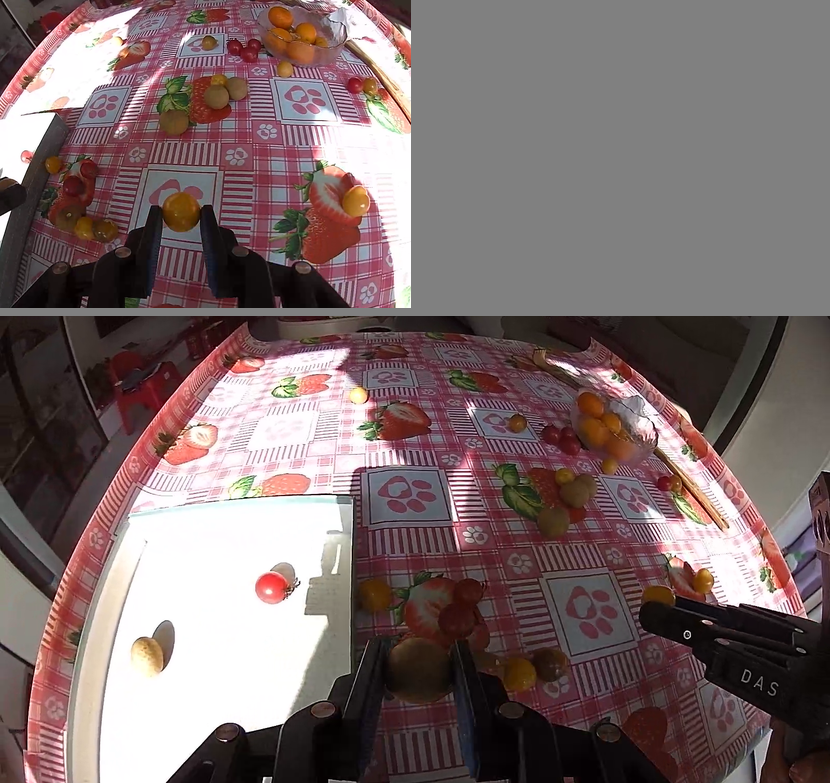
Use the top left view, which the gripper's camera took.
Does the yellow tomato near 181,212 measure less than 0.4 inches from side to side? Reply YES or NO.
NO

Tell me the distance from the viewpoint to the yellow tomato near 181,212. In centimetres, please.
About 10.5 centimetres.

